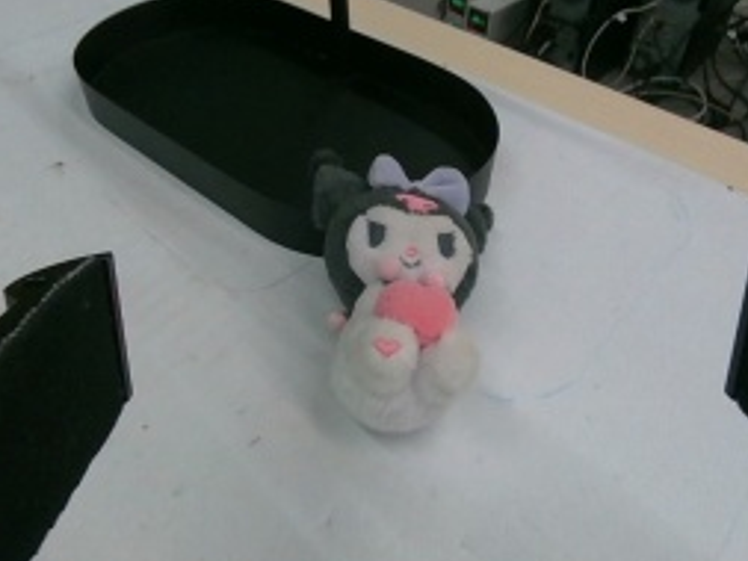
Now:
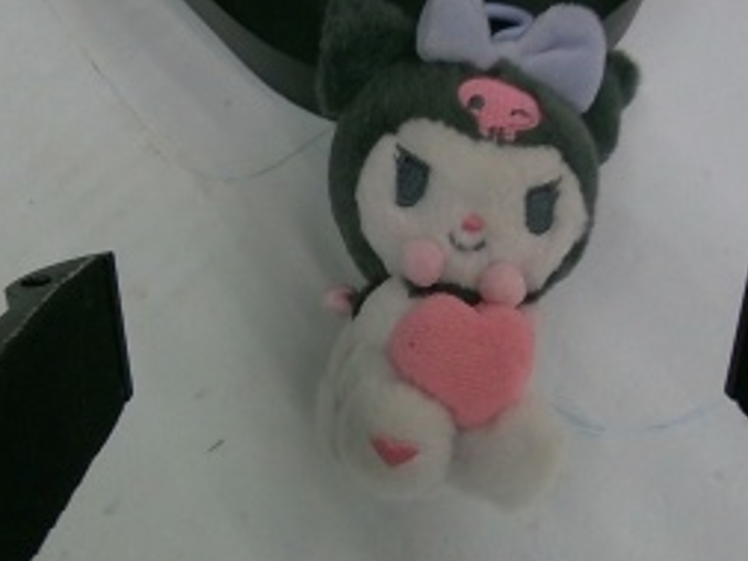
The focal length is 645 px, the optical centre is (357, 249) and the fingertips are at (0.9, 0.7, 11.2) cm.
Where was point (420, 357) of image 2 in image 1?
[393, 304]
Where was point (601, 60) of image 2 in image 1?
[467, 189]
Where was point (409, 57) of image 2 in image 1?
[365, 189]
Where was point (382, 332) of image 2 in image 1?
[370, 303]
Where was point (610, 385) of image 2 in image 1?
[511, 377]
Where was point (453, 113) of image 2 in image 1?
[394, 202]
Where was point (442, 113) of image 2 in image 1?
[388, 202]
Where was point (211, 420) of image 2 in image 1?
[250, 426]
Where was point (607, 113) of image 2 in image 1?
[477, 222]
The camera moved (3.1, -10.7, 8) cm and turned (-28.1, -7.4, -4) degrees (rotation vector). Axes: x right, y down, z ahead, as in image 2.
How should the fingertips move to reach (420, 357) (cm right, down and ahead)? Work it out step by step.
In image 1: (393, 304)
Lens distortion: small
With the camera's turn undone = (393, 304) rotated by (28.1, 7.4, 4) degrees = (494, -24)
Parallax in y = -24 − 357 = -381 px
Pixels from centre = -24 − 249 = -273 px
Depth = (focal length × move down − pixels from centre × move ahead) ÷ parallax = (645 × (-10.7) − (-273) × 8) ÷ (-381) = (-6901.5 − (-2184)) ÷ (-381) = -4717.5 ÷ (-381) = 12.4 cm
Right of the camera = (x − centre x) × depth ÷ focal length = (420 − 357) × 12.4 ÷ 645 = 1.2 cm
Down from the camera = (y − centre y) × depth ÷ focal length = (357 − 249) × 12.4 ÷ 645 = 2.1 cm
Offset = (right, down, depth) − fingertips = (1.2, 2.1, 12.4) − (0.9, 0.7, 11.2) = (0.3, 1.4, 1.2) cm
Between the fingers? maybe
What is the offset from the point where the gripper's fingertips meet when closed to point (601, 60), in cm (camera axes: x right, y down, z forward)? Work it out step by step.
In image 1: (467, 189)
Lens distortion: small
With the camera's turn undone = (467, 189) rotated by (28.1, 7.4, 4) degrees = (605, -172)
Parallax in y = -172 − 60 = -232 px
Pixels from centre = -172 − 249 = -421 px
Depth = (focal length × move down − pixels from centre × move ahead) ÷ parallax = (645 × (-10.7) − (-421) × 8) ÷ (-232) = (-6901.5 − (-3368)) ÷ (-232) = -3533.5 ÷ (-232) = 15.2 cm
Right of the camera = (x − centre x) × depth ÷ focal length = (601 − 357) × 15.2 ÷ 645 = 5.8 cm
Down from the camera = (y − centre y) × depth ÷ focal length = (60 − 249) × 15.2 ÷ 645 = -4.5 cm
Offset = (right, down, depth) − fingertips = (5.8, -4.5, 15.2) − (0.9, 0.7, 11.2) = (4.9, -5.2, 4.0) cm
Between the fingers? no
